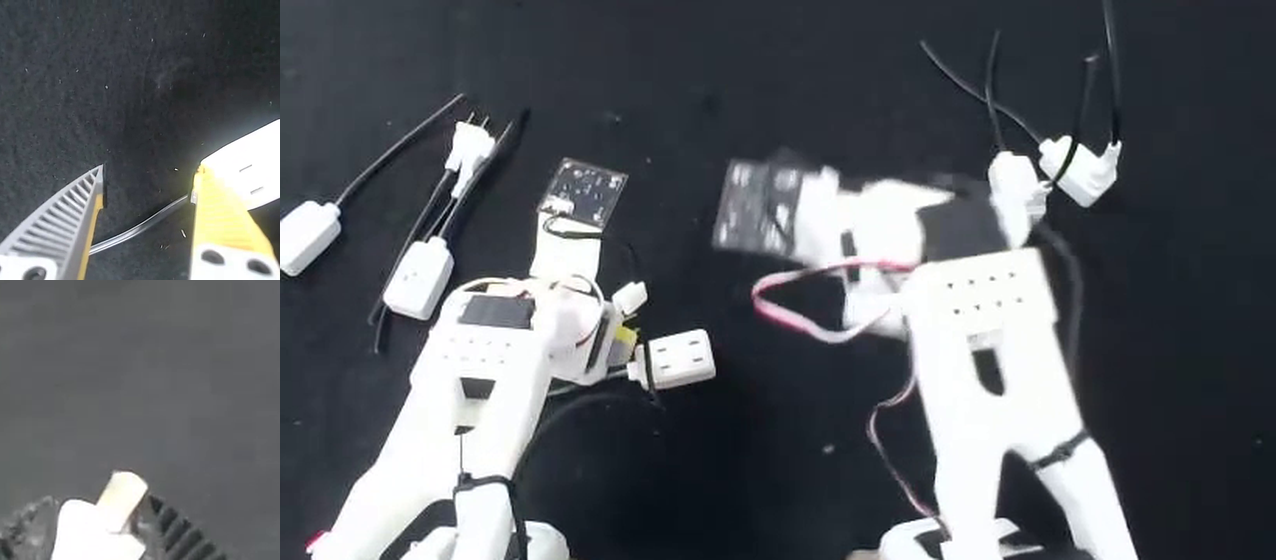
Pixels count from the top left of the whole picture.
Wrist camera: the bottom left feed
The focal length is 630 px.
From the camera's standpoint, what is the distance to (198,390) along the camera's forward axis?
228 millimetres

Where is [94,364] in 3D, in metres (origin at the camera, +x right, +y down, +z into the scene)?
(-0.015, -0.019, 0.212)

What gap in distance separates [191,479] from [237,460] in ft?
0.065

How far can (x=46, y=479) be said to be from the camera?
0.219 metres

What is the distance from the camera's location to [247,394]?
236 millimetres

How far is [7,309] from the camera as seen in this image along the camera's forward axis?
0.197 meters

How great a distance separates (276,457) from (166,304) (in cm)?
7.9

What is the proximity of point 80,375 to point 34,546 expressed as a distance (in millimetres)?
107

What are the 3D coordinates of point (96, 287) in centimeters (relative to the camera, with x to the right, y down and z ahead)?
(-1.4, -4.3, 20.4)

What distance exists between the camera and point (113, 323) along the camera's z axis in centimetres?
21.0

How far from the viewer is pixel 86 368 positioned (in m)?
0.211

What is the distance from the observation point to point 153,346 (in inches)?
8.55

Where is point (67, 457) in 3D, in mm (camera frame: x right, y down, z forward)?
(-25, 13, 219)

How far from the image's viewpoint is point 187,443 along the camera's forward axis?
0.234 meters

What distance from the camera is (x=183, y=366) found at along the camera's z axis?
0.223 metres

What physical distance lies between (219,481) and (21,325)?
0.097 m

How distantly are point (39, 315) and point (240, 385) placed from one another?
0.259 feet

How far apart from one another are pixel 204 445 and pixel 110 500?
0.116 m
